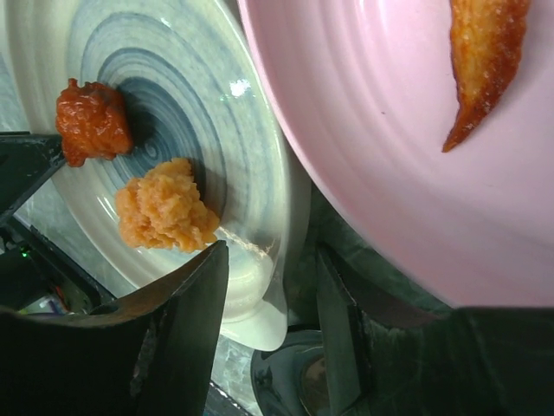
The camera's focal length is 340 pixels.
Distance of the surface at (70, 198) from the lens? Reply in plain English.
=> As far as I can tell, the surface at (70, 198) is 232 mm from the camera.
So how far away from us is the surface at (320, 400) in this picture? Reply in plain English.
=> The depth of the surface at (320, 400) is 186 mm.
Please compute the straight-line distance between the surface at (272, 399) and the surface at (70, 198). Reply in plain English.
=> Straight-line distance, the surface at (272, 399) to the surface at (70, 198): 186 mm.
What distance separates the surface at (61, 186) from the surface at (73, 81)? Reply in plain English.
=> The actual distance between the surface at (61, 186) and the surface at (73, 81) is close to 92 mm.
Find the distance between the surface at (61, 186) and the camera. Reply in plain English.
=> The image puts the surface at (61, 186) at a depth of 230 mm.
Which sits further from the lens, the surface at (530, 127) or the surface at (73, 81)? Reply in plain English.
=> In this photo, of the surface at (73, 81) and the surface at (530, 127), the more distant one is the surface at (73, 81).
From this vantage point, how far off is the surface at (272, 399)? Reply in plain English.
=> The distance between the camera and the surface at (272, 399) comes out to 196 mm.
